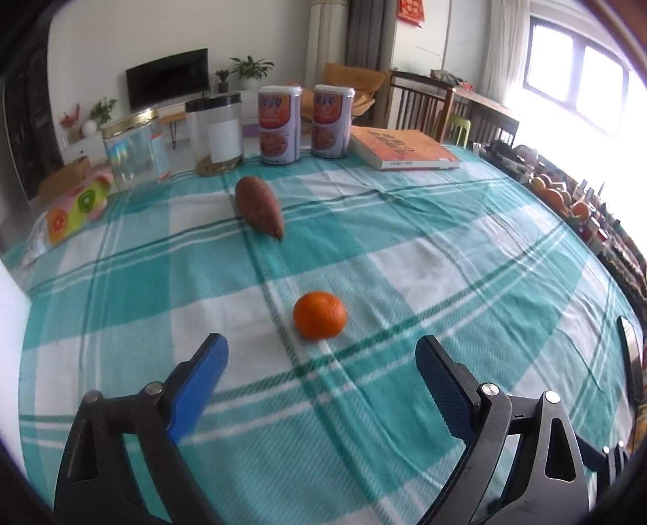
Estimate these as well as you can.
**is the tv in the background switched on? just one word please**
no

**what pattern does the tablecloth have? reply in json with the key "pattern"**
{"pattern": "checked"}

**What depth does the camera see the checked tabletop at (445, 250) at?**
The camera is 9.4 inches from the checked tabletop at (445, 250).

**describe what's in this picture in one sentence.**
a gripper reaches over a table with a checked cloth, where a small orange fruit and a sweet potato sit in front of some jars, two cans and a book, with a living room behind.

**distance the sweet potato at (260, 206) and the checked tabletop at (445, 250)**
About 7.6 inches, straight-line.

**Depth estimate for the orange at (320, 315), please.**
6.0 inches.

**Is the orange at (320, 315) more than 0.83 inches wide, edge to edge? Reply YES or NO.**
YES

